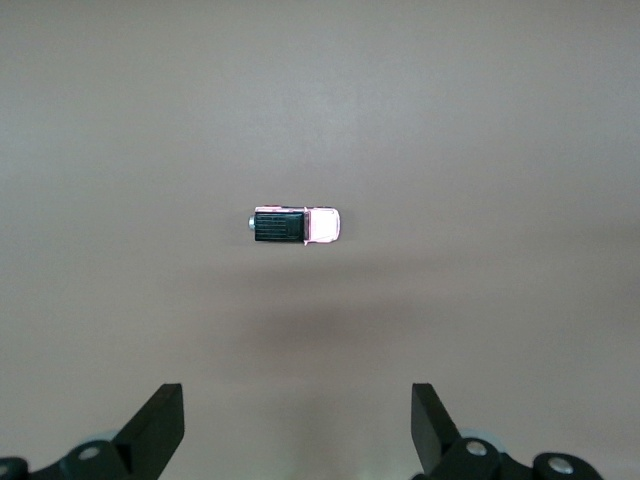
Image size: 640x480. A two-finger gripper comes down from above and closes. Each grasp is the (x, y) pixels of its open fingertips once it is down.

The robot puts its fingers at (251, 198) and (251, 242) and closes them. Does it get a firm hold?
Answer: No

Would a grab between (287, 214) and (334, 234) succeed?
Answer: No

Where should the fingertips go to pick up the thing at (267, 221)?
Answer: [[299, 201], [299, 247]]

